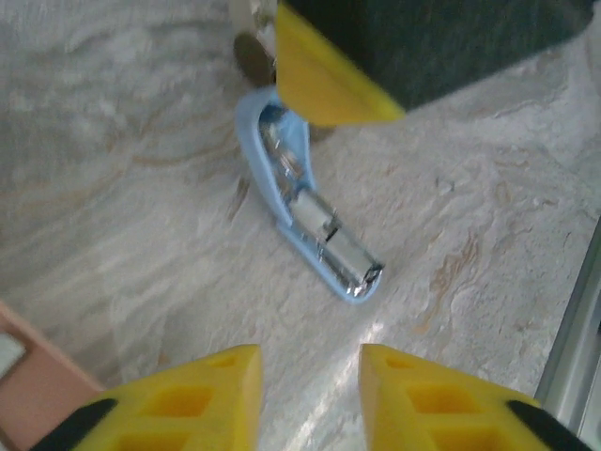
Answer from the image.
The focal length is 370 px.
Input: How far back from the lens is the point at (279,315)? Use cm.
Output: 16.9
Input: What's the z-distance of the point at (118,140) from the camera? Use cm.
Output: 16.4
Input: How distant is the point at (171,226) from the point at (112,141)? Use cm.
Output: 4.7
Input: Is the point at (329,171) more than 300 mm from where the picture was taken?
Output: no
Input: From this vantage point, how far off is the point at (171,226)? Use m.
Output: 0.162
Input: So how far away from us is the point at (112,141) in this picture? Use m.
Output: 0.163
